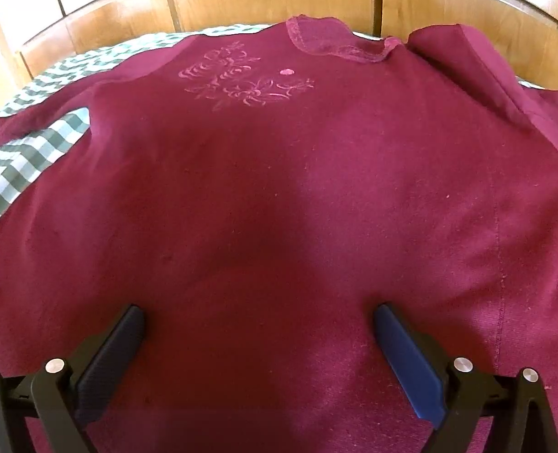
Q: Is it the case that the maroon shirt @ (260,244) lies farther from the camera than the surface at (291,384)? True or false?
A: true
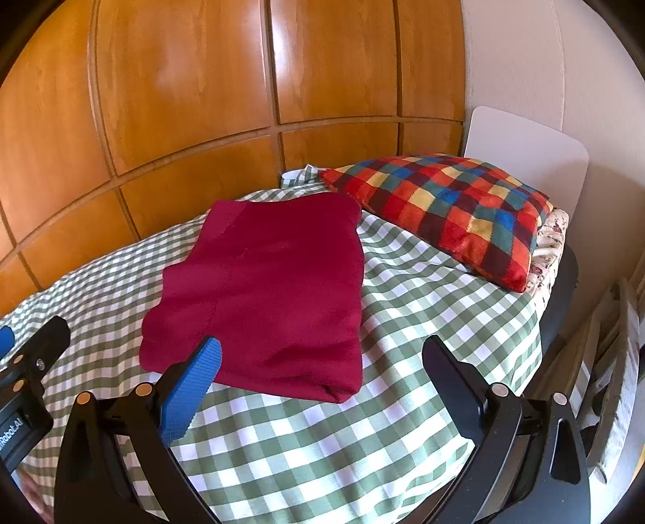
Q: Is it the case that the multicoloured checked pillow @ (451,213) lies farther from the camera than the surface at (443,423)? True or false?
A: true
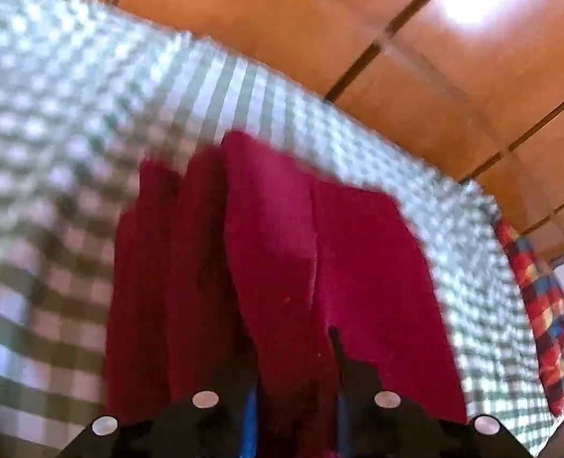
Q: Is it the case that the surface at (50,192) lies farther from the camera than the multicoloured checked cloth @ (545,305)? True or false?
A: false
